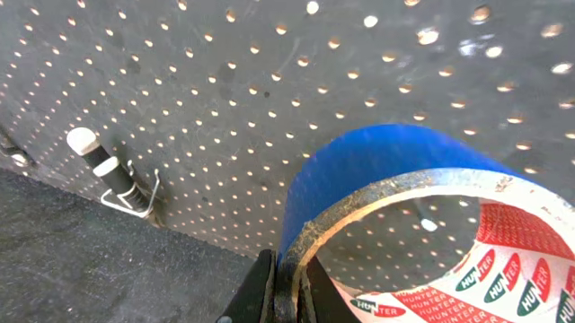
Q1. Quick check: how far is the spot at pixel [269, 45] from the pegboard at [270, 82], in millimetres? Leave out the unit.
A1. 20

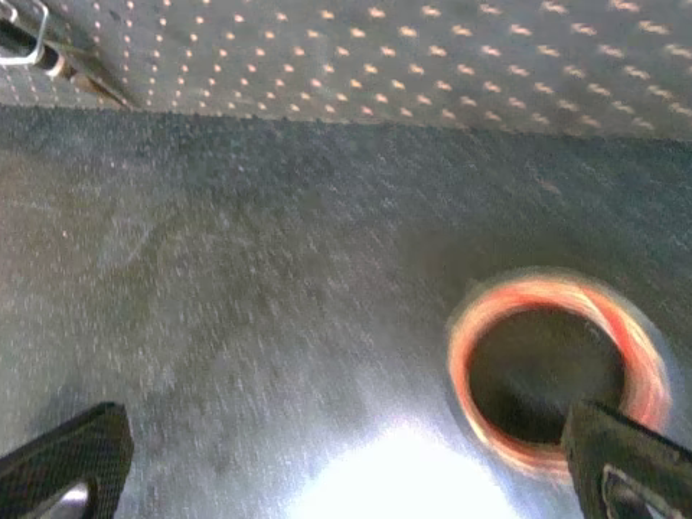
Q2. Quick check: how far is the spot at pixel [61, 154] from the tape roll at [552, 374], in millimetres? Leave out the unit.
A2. 437

